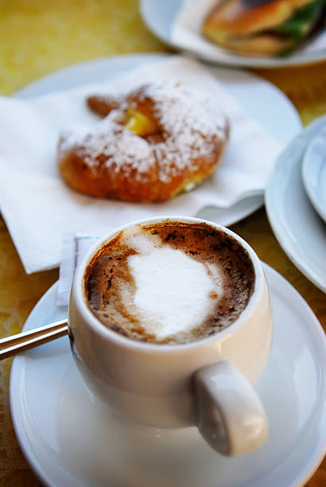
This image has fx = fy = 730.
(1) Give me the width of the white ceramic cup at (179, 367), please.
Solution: 0.083 m.
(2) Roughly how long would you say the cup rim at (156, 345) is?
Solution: 0.077 m.
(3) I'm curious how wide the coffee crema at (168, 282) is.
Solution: 0.073 m.
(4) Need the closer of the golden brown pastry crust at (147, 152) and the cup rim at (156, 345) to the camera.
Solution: The cup rim.
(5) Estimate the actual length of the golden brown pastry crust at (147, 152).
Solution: 0.116 m.
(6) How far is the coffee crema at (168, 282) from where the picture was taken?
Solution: 0.314 m.
